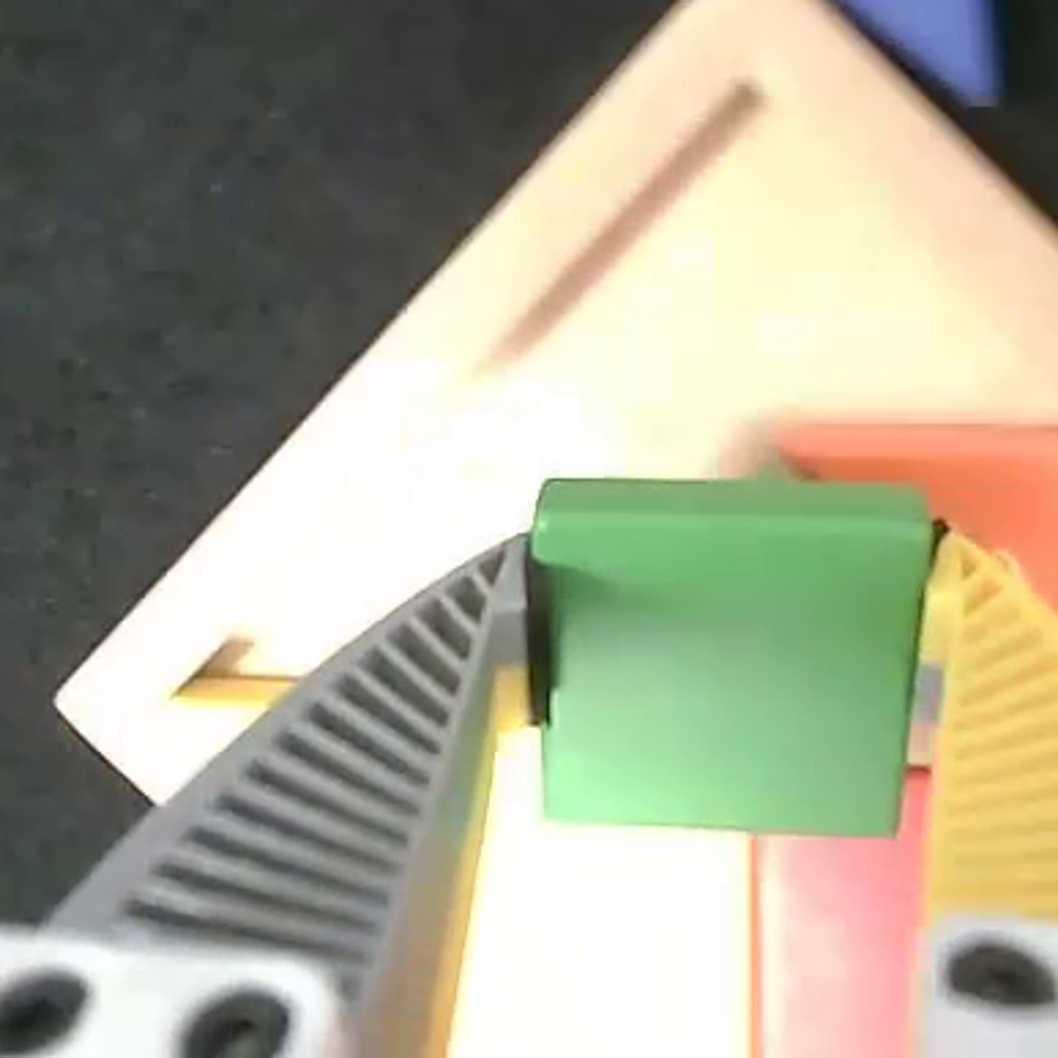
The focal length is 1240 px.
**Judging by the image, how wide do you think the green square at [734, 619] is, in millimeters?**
approx. 34 mm

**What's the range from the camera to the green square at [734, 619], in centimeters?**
approx. 11.5 cm

